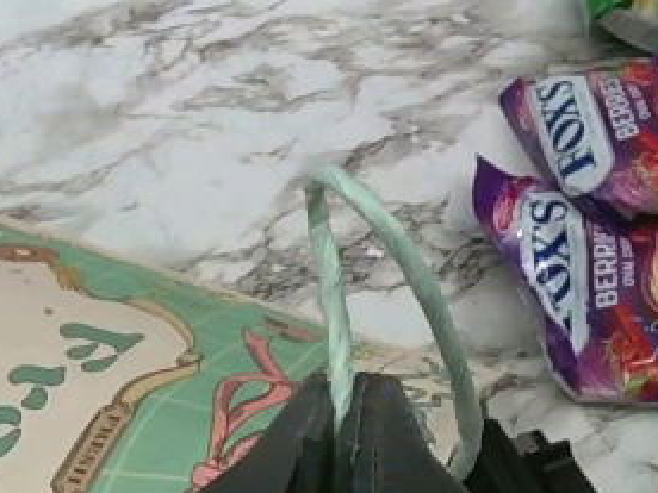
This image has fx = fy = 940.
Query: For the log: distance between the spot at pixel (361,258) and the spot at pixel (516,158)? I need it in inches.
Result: 4.5 in.
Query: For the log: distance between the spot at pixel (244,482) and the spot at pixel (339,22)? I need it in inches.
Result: 20.4 in.
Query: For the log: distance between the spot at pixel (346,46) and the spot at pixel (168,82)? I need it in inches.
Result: 4.3 in.
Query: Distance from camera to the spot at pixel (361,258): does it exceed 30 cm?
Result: Yep.
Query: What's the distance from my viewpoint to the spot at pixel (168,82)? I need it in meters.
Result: 0.549 m.
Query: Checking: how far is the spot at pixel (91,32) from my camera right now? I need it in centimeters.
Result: 57.8 cm.
